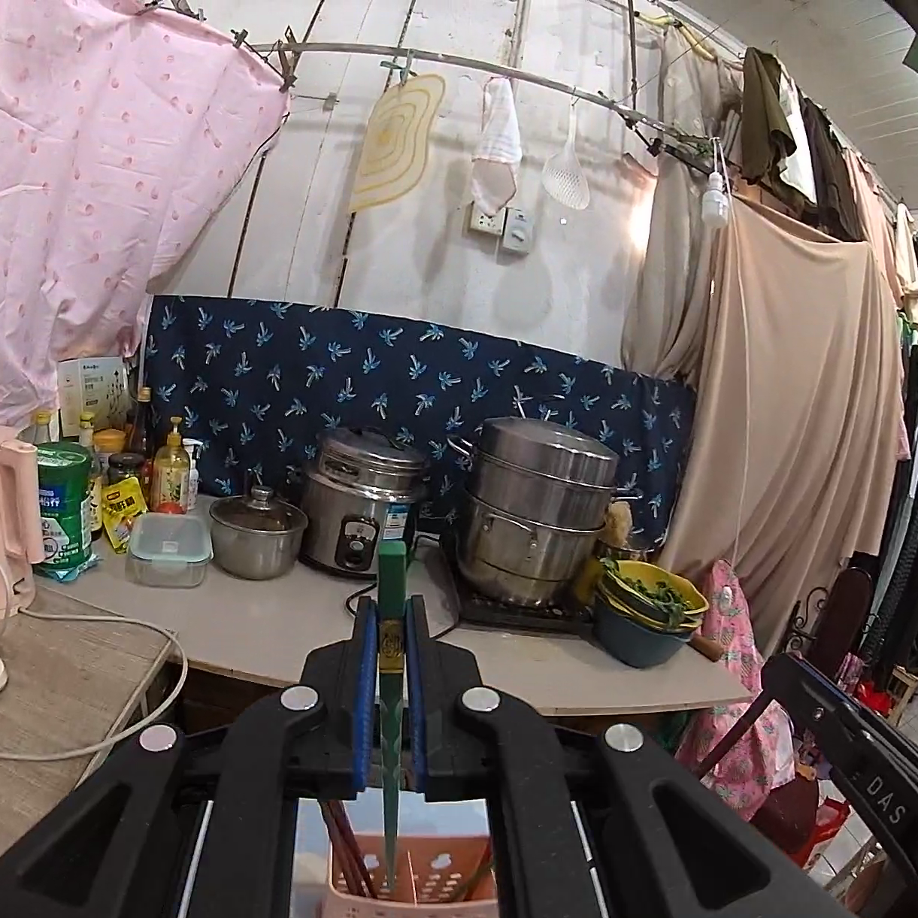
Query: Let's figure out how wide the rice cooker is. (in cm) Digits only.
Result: 22.0
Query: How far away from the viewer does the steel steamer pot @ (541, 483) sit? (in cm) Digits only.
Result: 75.7
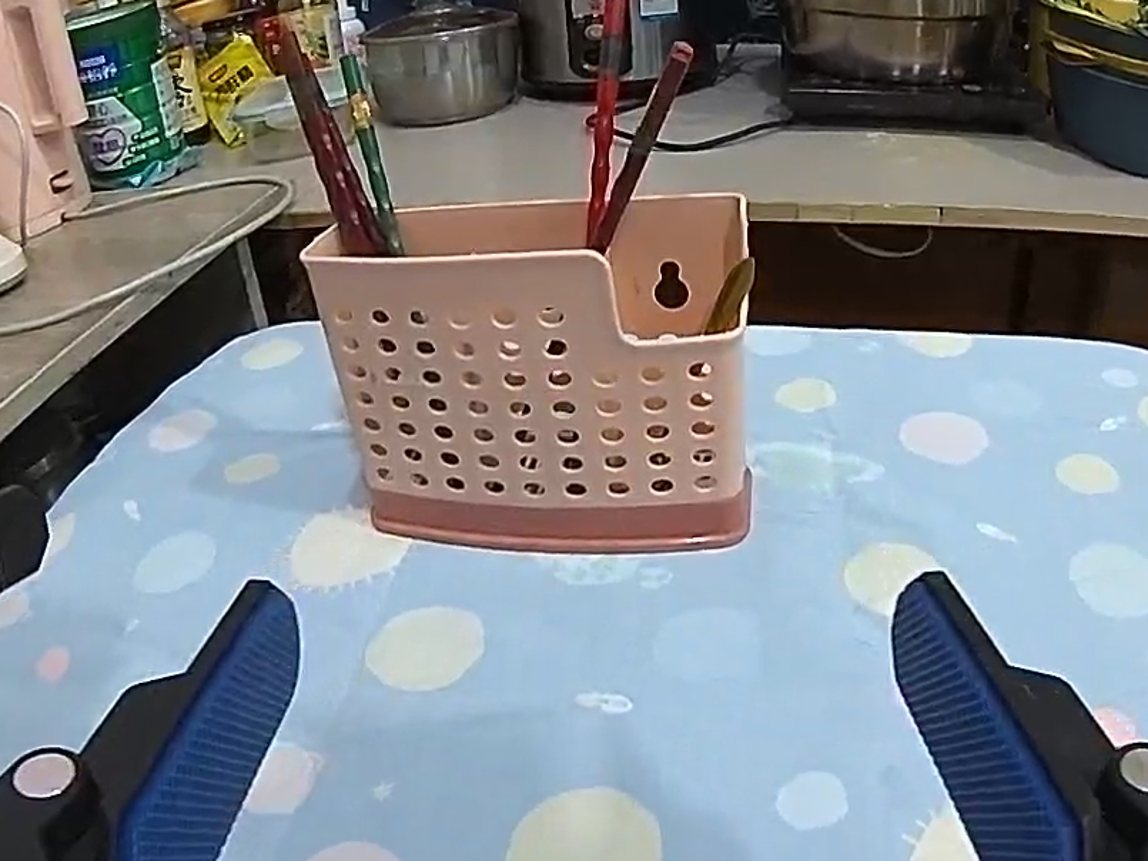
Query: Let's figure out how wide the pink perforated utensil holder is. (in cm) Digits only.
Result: 17.9
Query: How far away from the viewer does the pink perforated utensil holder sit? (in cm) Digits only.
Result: 36.7
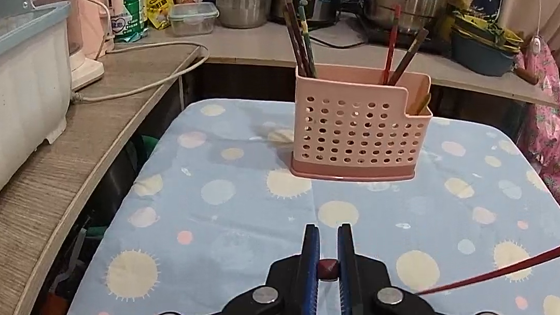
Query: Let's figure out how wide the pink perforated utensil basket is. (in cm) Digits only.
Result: 18.0
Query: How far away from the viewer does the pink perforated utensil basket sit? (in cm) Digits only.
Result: 40.9
